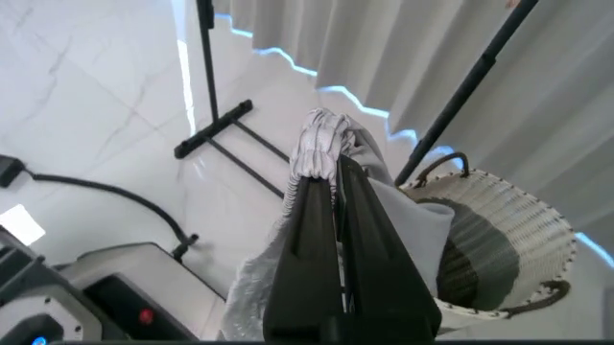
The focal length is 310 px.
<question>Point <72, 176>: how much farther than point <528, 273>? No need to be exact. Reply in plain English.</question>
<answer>Looks like 33 centimetres.</answer>
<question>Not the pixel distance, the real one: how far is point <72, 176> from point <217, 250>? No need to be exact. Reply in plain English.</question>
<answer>roughly 57 centimetres</answer>
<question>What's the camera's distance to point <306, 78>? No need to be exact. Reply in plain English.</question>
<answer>Around 155 centimetres.</answer>
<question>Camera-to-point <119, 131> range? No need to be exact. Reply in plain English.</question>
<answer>That's 122 centimetres.</answer>
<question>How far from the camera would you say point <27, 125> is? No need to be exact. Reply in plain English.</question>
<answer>About 116 centimetres.</answer>
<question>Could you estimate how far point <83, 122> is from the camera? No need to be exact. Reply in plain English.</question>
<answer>121 centimetres from the camera.</answer>
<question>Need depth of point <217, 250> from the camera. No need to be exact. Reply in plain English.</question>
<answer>About 101 centimetres from the camera.</answer>
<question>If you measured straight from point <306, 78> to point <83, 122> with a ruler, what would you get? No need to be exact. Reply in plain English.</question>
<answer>They're about 98 centimetres apart.</answer>
